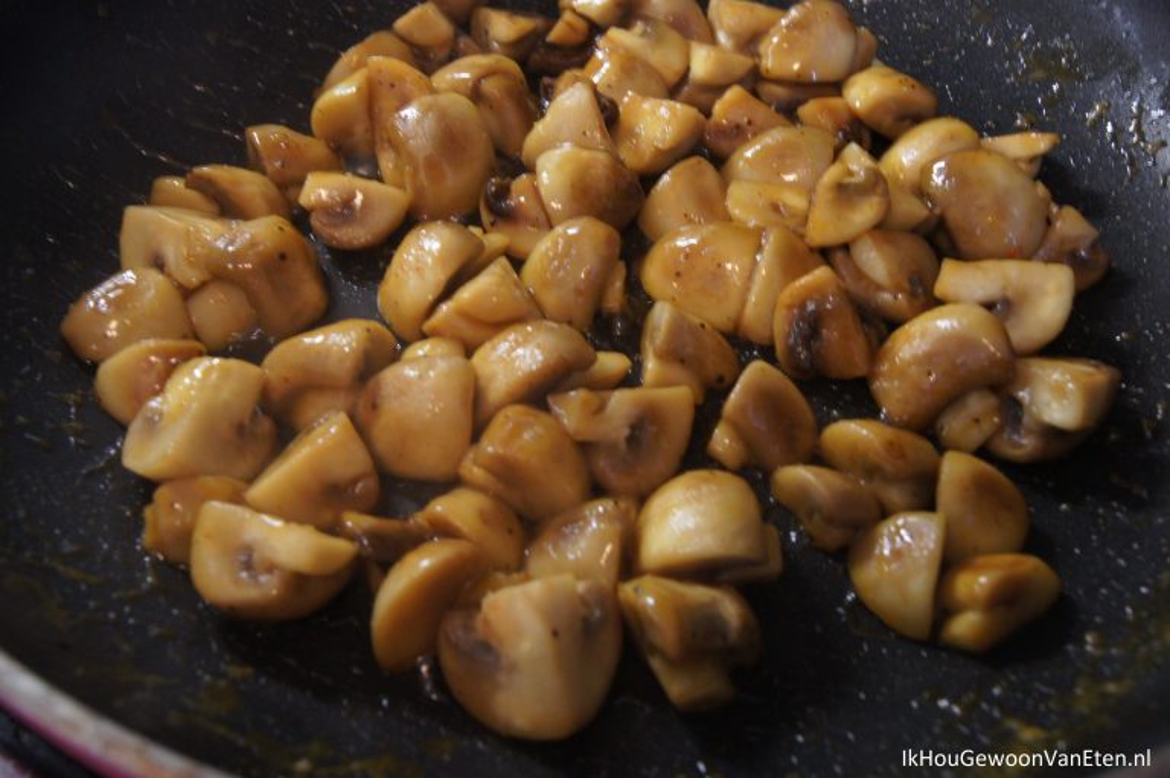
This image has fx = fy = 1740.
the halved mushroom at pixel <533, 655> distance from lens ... 313 mm.
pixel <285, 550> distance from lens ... 325 mm.
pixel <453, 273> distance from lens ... 376 mm.
